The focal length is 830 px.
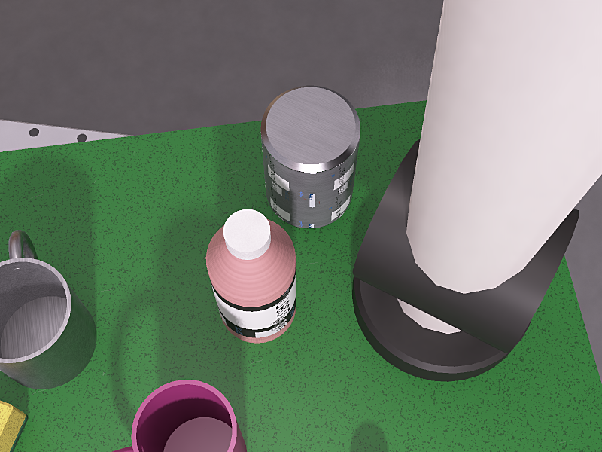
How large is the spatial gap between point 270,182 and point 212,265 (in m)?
0.113

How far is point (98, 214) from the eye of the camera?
702mm

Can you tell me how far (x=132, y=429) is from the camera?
1.702 feet

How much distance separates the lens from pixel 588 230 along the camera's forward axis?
141.9cm

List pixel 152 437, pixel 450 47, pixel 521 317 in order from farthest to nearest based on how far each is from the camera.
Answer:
1. pixel 152 437
2. pixel 521 317
3. pixel 450 47

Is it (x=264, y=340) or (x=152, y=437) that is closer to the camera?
(x=152, y=437)

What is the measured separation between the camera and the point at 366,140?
0.732 metres

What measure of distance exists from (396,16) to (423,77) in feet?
0.474

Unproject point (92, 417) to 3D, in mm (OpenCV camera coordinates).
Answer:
(-159, 146, 634)

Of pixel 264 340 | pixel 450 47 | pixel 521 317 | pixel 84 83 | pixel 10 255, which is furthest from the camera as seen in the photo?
pixel 84 83

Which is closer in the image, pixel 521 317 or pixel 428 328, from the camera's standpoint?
pixel 521 317

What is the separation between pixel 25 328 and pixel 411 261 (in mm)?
321

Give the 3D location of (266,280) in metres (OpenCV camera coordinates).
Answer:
(-0.023, 0.036, 0.554)

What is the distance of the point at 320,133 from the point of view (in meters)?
0.608

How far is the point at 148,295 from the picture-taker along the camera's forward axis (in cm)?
67.3

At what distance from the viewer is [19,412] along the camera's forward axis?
612mm

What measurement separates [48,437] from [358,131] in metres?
0.328

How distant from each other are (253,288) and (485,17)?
348mm

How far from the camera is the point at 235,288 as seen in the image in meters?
0.556

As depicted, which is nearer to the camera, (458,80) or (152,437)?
(458,80)

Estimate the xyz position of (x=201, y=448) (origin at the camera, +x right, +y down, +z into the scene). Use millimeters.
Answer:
(-75, 166, 621)

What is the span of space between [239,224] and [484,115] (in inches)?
10.76

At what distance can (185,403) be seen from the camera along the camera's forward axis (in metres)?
0.579
